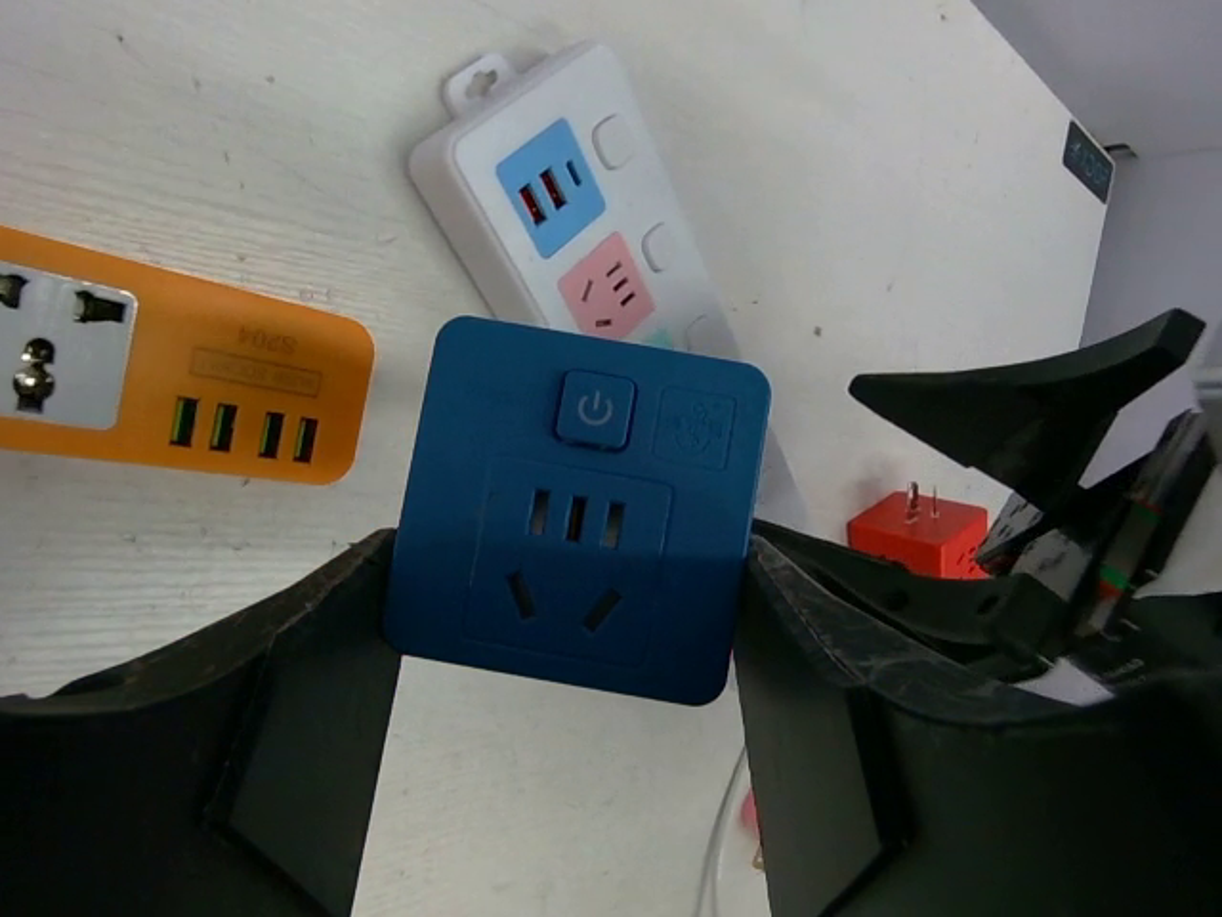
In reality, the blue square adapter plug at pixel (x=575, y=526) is 6 centimeters wide.
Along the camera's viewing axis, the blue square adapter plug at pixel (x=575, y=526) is 13 centimeters out.
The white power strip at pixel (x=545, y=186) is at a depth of 25 centimeters.
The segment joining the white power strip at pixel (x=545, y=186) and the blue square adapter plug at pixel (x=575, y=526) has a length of 16 centimeters.
